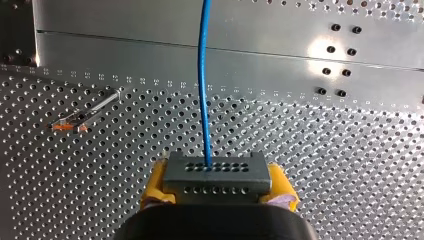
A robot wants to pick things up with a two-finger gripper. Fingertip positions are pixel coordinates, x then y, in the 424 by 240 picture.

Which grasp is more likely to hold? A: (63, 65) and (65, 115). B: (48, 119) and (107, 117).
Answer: B

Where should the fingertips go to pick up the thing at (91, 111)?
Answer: [[79, 94], [79, 141]]

